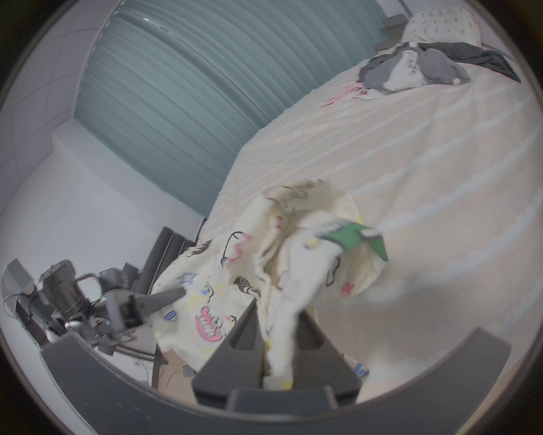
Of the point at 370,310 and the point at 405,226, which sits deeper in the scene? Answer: the point at 405,226
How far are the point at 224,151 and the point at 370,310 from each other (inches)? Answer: 68.9 in
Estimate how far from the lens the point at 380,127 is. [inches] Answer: 9.3 in
